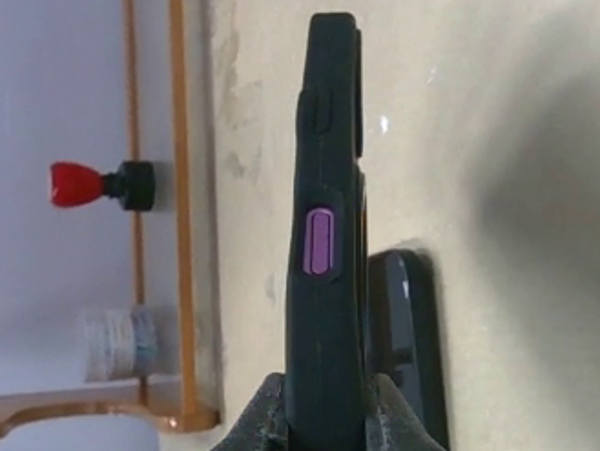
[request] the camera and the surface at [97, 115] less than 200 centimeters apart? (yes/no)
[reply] Yes.
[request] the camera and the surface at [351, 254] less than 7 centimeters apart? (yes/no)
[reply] No.
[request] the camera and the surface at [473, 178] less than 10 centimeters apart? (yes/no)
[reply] No.
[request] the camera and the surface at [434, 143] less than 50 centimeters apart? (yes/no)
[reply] Yes.
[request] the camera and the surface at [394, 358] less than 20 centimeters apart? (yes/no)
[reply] No.
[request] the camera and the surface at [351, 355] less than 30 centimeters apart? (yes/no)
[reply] Yes.
